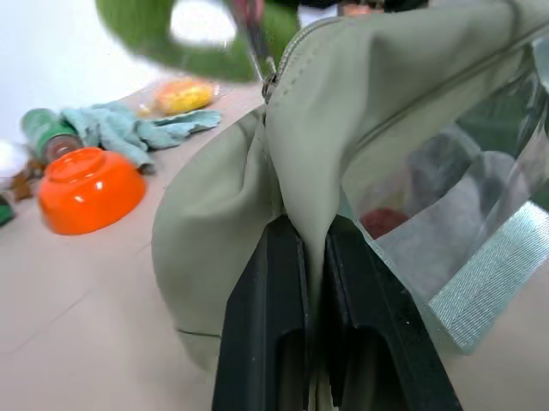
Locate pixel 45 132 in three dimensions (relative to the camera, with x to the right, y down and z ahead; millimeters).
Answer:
(-287, -92, 420)

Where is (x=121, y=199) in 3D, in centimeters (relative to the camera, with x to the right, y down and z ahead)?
(-15.5, -0.6, 34.0)

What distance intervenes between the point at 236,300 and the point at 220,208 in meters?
0.040

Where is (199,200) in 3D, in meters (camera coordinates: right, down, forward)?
(-0.022, -0.001, 0.100)

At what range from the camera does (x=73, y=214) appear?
1.057 ft

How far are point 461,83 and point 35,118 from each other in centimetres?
52.8

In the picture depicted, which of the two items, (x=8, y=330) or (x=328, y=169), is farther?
(x=8, y=330)

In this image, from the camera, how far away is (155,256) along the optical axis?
106 mm

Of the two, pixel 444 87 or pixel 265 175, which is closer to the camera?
pixel 265 175

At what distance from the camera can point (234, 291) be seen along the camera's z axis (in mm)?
65

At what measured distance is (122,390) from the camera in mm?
197

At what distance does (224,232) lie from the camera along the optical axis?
101 millimetres

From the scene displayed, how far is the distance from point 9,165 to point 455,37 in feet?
1.585

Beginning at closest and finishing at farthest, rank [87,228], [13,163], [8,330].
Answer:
1. [8,330]
2. [87,228]
3. [13,163]

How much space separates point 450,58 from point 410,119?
0.075 ft

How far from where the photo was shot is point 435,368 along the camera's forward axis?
5.4 cm

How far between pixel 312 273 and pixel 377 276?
1.4cm

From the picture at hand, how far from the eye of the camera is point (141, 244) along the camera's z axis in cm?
30.2

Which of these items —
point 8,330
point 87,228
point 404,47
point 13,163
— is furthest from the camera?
point 13,163

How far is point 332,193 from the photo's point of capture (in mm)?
77

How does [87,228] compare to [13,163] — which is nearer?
[87,228]

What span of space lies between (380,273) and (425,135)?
83mm

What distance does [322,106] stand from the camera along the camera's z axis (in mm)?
83
